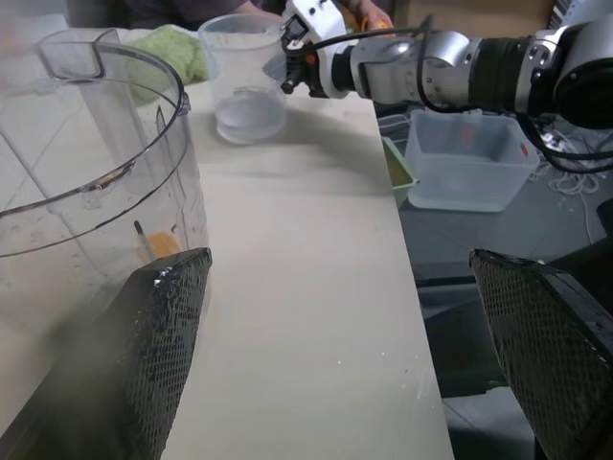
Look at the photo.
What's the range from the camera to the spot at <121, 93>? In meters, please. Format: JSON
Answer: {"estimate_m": 0.206}
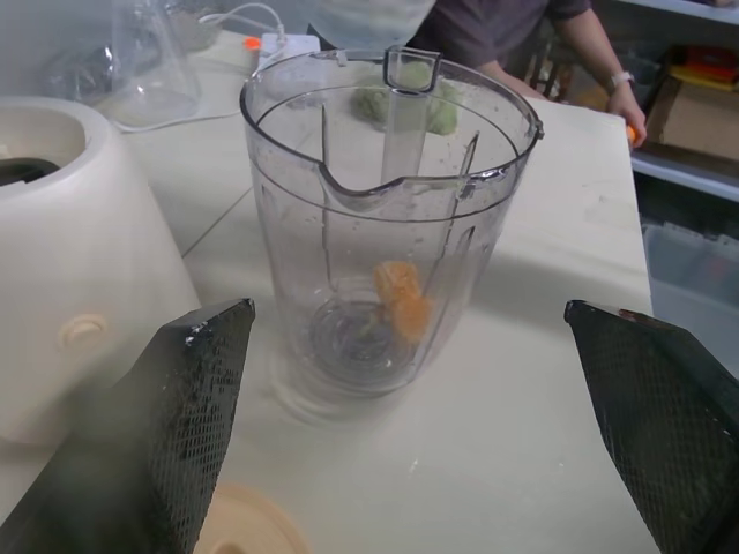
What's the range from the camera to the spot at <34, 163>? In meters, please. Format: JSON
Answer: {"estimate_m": 0.229}
